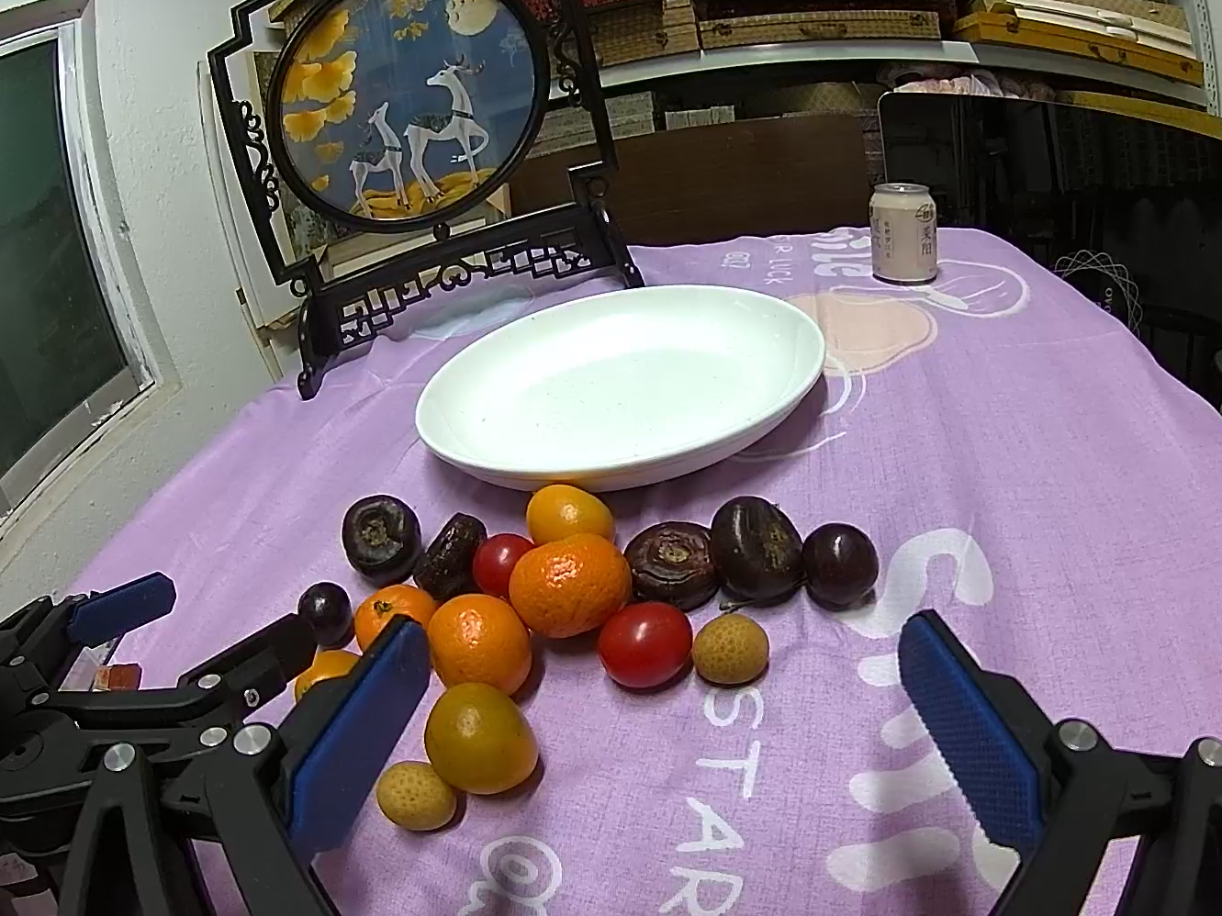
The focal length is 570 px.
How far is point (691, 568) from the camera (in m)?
0.215
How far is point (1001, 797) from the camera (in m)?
0.062
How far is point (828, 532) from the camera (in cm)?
20.3
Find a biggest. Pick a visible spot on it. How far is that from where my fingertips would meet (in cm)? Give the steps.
Where the fingertips would meet: pixel (672, 612), depth ≈ 12.9 cm
Biggest: pixel (570, 584), depth ≈ 19.0 cm
Ahead = object depth − fingertip depth = 19.0 − 12.9 = 6.1 cm
Right of the fingertips ≈ -3.5 cm
Down from the fingertips ≈ 0.7 cm
Distance = √(ahead² + right² + down²) = √(6.1² + (-3.5)² + 0.7²) = 7.1 cm
